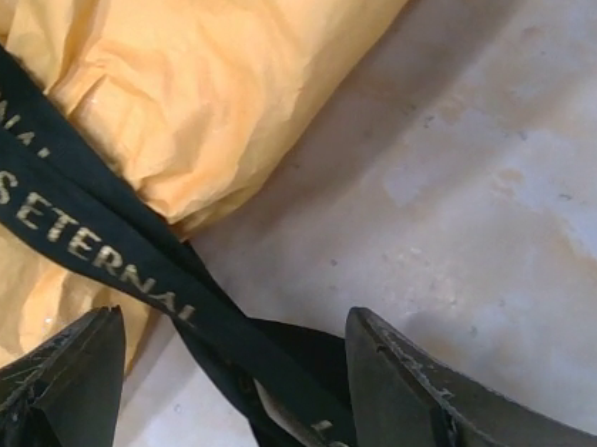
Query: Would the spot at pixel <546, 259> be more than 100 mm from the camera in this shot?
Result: yes
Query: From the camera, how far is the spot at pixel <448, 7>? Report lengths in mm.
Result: 203 mm
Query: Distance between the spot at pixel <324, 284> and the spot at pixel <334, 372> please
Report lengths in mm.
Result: 29 mm
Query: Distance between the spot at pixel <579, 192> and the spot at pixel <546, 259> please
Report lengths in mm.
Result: 21 mm
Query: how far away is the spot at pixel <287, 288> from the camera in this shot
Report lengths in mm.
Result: 208 mm
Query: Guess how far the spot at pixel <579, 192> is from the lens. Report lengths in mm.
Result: 183 mm
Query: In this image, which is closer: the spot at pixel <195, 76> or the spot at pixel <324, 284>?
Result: the spot at pixel <195, 76>
